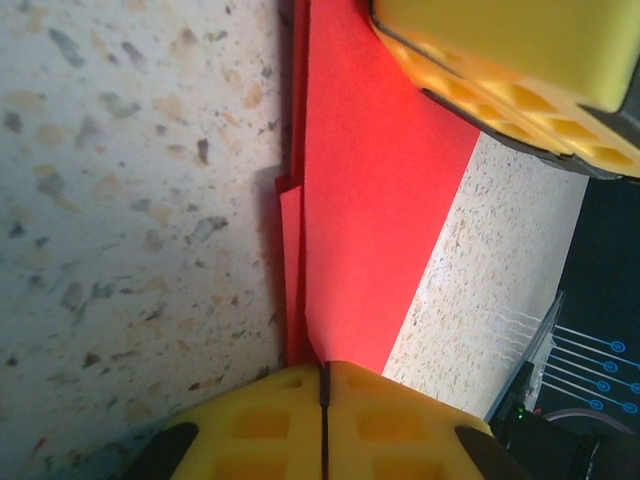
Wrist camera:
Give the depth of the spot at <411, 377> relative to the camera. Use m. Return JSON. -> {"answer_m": 0.156}
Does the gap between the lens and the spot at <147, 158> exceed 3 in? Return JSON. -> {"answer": false}
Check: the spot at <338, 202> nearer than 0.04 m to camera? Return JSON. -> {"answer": false}
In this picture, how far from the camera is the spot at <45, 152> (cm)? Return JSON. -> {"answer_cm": 4.2}
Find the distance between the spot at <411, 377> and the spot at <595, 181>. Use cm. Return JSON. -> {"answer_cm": 56.4}
